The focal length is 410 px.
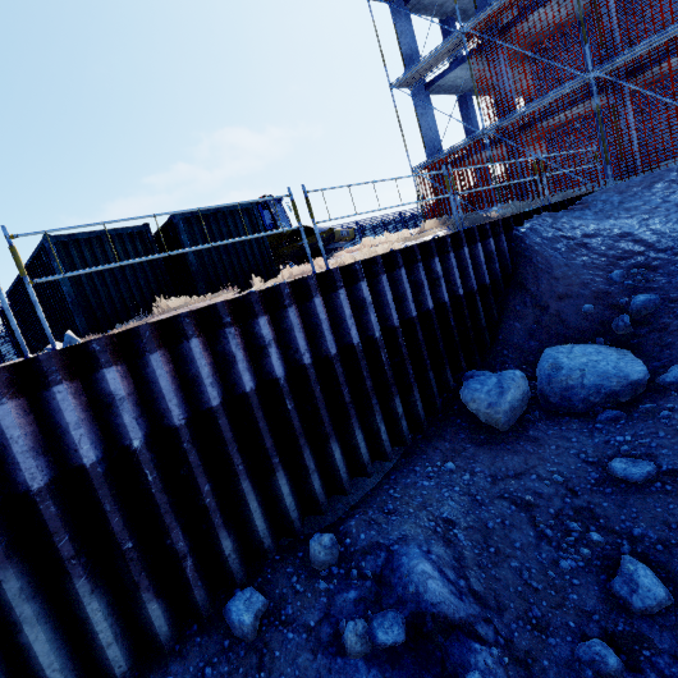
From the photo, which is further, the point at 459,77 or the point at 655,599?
the point at 459,77

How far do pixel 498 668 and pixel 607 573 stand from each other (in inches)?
63.2

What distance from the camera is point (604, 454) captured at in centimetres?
578

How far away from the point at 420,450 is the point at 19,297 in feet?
40.4

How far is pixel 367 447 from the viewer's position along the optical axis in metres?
6.75

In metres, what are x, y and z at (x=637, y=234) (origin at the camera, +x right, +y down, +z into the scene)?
(6.47, -2.24, 9.43)

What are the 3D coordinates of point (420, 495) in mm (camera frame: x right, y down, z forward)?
(1177, 2308, 5991)

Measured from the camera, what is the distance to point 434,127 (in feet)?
72.4

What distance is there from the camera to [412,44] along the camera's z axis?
21439 millimetres

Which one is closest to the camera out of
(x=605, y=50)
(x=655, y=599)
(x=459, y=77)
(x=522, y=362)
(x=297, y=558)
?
(x=655, y=599)

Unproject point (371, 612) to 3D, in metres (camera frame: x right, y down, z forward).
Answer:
(0.36, 3.11, 4.56)

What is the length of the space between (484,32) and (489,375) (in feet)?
59.1

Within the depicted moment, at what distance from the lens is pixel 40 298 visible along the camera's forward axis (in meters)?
10.4

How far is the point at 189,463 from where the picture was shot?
189 inches

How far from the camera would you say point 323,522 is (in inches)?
231

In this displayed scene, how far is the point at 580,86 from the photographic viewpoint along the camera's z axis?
1633 cm

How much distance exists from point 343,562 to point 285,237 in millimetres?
13590

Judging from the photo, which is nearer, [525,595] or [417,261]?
[525,595]

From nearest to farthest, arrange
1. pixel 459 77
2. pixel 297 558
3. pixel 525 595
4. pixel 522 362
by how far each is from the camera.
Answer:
pixel 525 595 → pixel 297 558 → pixel 522 362 → pixel 459 77

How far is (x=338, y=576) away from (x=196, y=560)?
1.76m

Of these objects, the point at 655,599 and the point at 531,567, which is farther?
the point at 531,567

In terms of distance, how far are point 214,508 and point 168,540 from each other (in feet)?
2.01

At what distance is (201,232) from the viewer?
1070 centimetres
